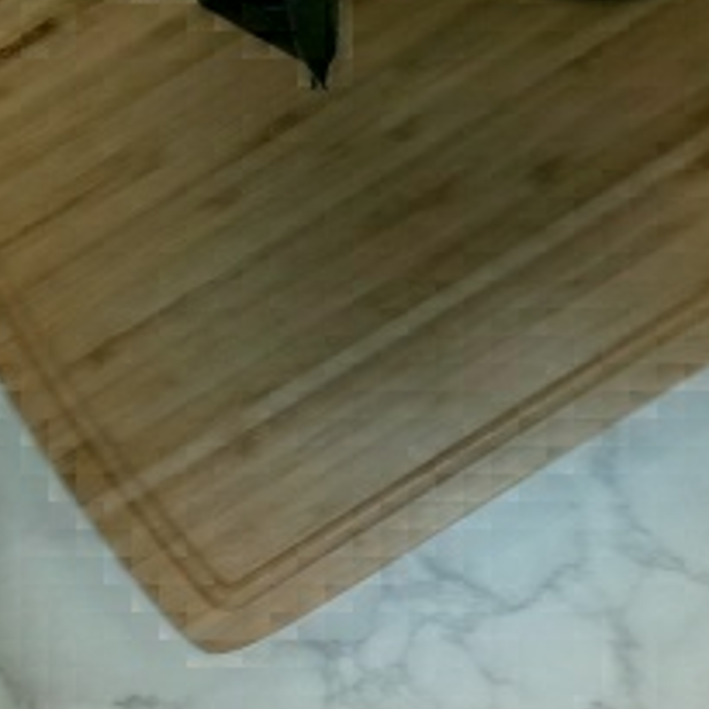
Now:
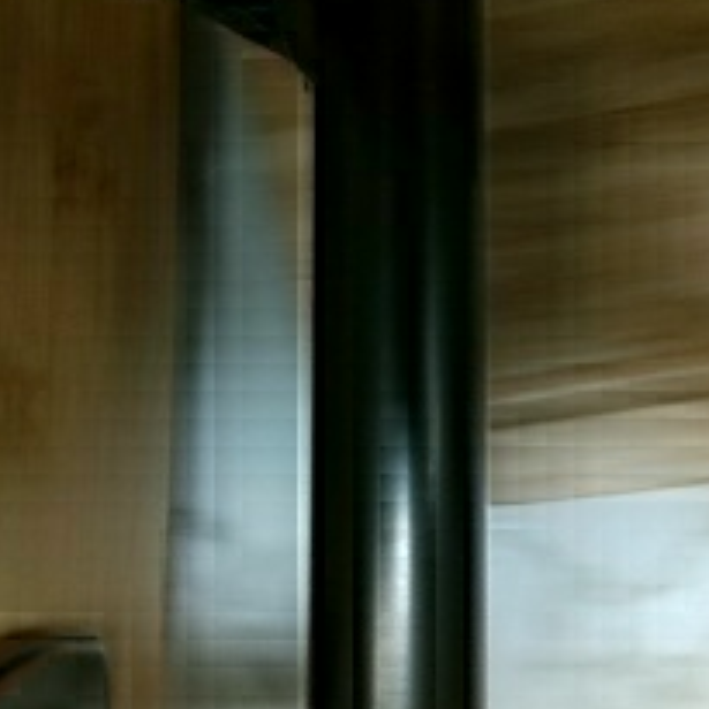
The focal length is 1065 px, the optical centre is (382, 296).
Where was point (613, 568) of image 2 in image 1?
[335, 639]
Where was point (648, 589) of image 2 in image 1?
[354, 642]
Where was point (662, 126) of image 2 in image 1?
[272, 429]
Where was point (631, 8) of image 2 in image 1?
[238, 379]
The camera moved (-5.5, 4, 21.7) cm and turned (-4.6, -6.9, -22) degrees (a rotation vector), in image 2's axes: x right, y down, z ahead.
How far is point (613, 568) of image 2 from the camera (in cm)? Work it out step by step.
Same point in image 1: (335, 639)
Lens distortion: small
Corrected for the turn = (335, 639) rotated by (4.6, 6.9, 22) degrees = (354, 530)
Shift in x = 354 - 613 = -259 px
Pixels from centre = 354 - 382 = -28 px
Depth = (focal length × move right - pixels from centre × move ahead) / shift = (1065 × (-5.5) - (-28) × 21.7) / (-259) = (-5857.5 - (-607.6)) / (-259) = -5249.9 / (-259) = 20.3 cm
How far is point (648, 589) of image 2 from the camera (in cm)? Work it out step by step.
Same point in image 1: (354, 642)
Lens distortion: small
Corrected for the turn = (354, 642) rotated by (4.6, 6.9, 22) degrees = (370, 540)
Shift in x = 370 - 648 = -278 px
Pixels from centre = 370 - 382 = -12 px
Depth = (focal length × move right - pixels from centre × move ahead) / shift = (1065 × (-5.5) - (-12) × 21.7) / (-278) = (-5857.5 - (-260.4)) / (-278) = -5597.1 / (-278) = 20.1 cm
